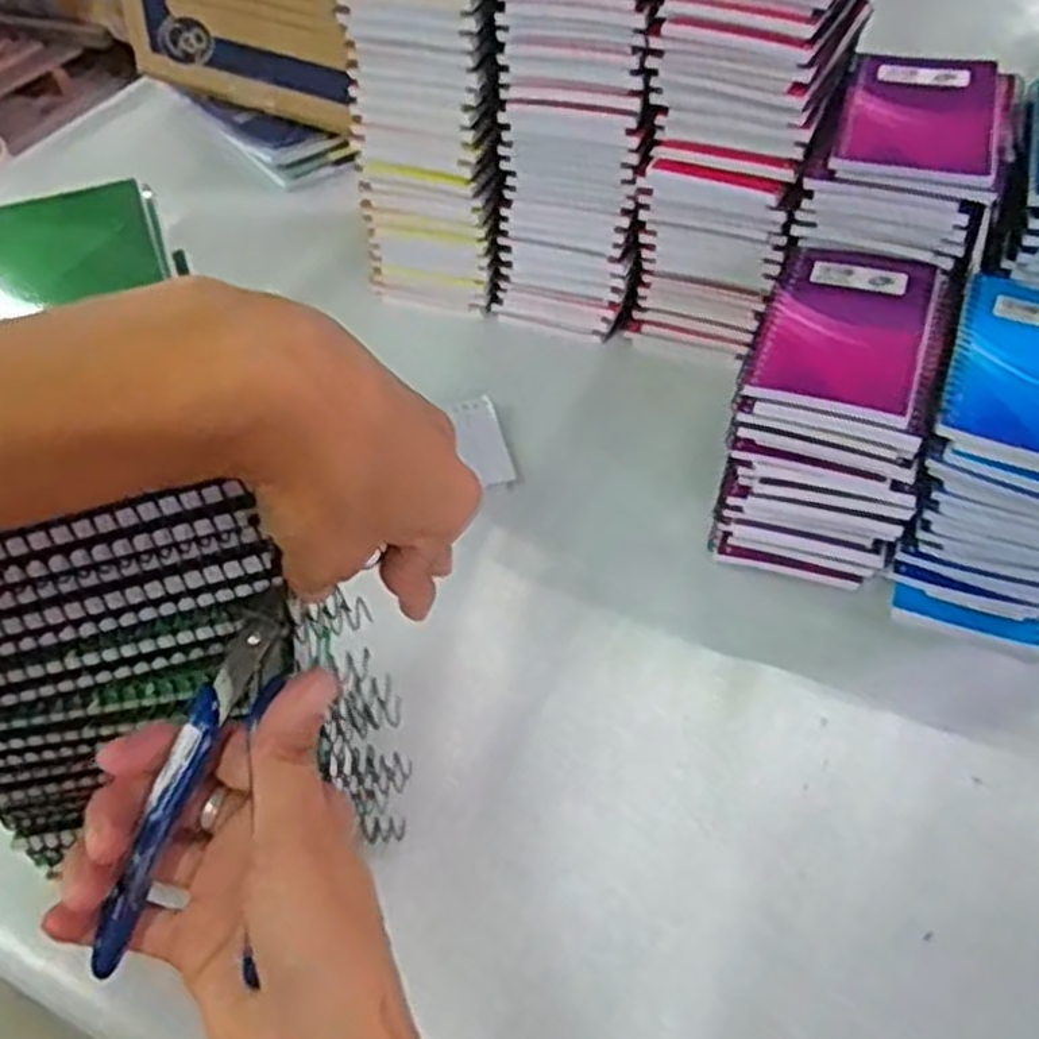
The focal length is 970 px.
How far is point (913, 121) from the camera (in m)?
0.534
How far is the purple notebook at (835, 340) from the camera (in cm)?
50.9
